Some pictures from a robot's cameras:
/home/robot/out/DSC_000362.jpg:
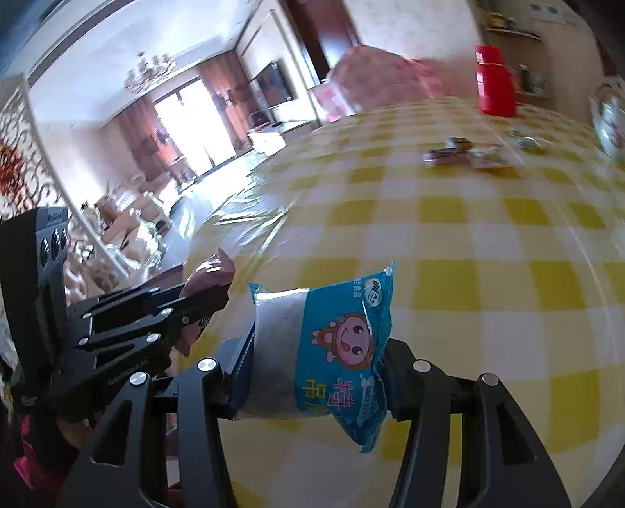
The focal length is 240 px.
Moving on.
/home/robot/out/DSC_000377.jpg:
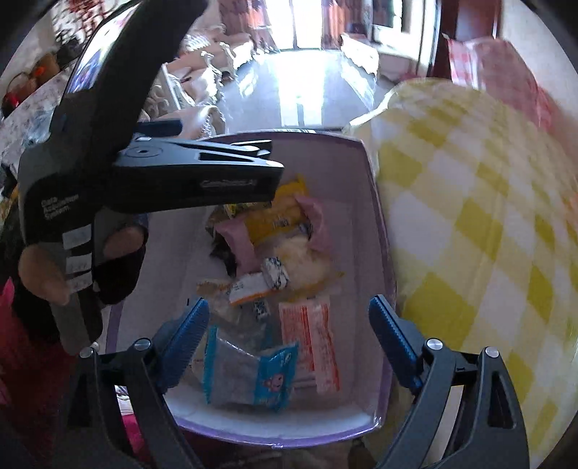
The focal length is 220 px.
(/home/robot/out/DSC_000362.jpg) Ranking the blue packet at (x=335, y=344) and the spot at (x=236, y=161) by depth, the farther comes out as the spot at (x=236, y=161).
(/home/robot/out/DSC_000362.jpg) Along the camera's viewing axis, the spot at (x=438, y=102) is 719 millimetres out.
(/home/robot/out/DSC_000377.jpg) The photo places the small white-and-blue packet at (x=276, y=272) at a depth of 242 millimetres.
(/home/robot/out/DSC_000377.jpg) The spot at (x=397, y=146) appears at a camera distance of 227 millimetres.
